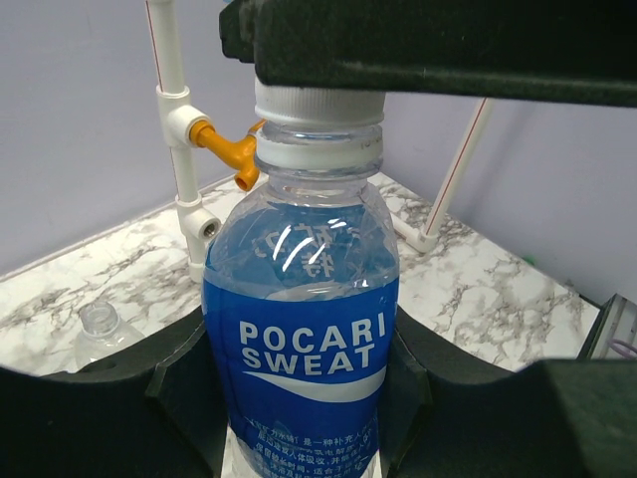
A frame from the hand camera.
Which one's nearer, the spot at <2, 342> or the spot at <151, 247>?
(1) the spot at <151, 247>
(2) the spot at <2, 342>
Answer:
(2) the spot at <2, 342>
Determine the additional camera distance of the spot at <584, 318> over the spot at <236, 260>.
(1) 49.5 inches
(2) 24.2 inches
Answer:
(2) 24.2 inches
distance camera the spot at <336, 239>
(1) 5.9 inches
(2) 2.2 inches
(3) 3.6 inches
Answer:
(3) 3.6 inches
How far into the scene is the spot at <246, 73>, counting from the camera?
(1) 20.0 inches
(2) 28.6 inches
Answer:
(2) 28.6 inches
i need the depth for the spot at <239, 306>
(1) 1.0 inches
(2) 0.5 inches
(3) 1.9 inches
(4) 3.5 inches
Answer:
(4) 3.5 inches
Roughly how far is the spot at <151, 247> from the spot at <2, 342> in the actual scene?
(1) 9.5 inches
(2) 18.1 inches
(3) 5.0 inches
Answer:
(1) 9.5 inches
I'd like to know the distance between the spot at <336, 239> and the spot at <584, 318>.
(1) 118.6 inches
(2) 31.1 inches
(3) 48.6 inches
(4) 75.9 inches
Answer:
(2) 31.1 inches
